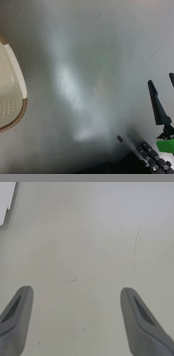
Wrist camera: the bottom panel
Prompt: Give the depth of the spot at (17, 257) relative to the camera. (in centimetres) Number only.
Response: 35.3

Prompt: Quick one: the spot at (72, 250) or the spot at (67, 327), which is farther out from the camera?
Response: spot at (72, 250)

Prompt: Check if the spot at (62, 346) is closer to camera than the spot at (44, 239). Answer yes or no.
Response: Yes

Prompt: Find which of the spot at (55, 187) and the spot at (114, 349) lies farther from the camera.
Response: spot at (55, 187)

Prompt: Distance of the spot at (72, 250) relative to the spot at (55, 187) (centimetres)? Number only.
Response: 14.7

